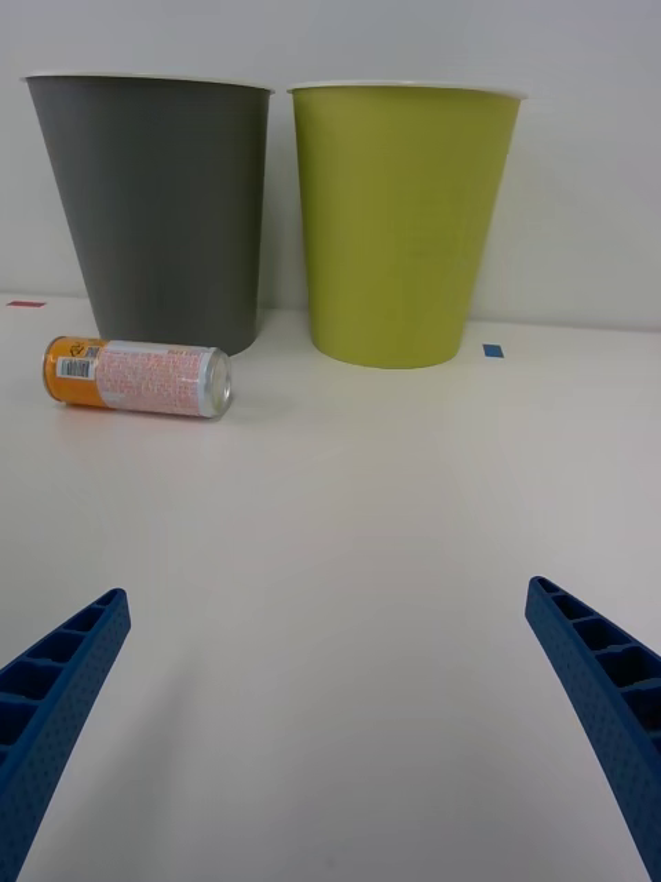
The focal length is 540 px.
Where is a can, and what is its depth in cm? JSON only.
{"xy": [113, 375], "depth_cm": 39.6}
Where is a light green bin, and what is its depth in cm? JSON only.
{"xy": [398, 210], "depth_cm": 43.9}
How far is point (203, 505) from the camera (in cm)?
32.4
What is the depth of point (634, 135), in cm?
53.7
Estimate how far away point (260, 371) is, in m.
0.505
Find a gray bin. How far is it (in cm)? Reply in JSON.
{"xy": [164, 210], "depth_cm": 43.4}
